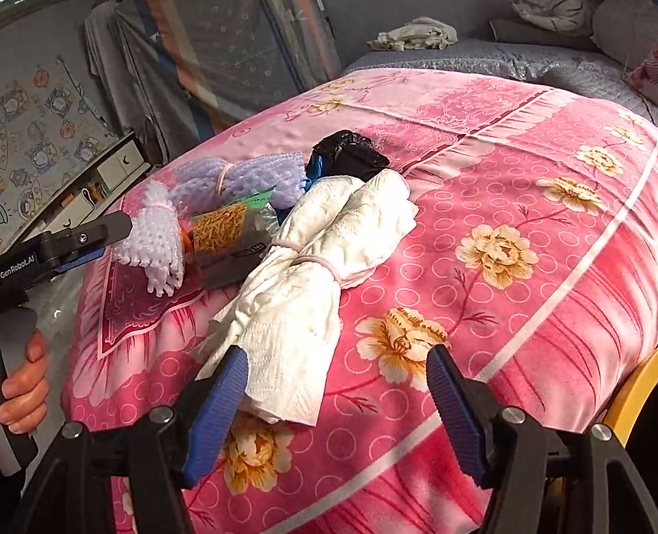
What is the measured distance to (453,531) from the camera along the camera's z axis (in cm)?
10.2

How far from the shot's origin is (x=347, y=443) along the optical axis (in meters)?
0.130

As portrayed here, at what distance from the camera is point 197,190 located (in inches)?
10.37

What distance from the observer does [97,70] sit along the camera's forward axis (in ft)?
6.715

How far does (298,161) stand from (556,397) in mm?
242

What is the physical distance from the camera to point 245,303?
162mm

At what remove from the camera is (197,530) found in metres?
0.114

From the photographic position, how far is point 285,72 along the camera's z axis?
1.813m

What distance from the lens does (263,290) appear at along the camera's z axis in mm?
169

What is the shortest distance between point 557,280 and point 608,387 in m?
0.069

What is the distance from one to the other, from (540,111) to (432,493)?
1.352 ft

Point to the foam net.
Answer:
(152, 244)

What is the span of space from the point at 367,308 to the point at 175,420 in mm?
124

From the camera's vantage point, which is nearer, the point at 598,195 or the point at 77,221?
the point at 598,195

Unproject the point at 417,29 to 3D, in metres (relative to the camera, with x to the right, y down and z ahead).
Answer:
(0.489, -1.337, 1.437)

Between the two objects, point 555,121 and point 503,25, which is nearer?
point 555,121

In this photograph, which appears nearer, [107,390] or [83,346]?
[107,390]

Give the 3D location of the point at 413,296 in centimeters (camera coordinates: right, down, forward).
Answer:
(4.6, 1.7, 17.7)
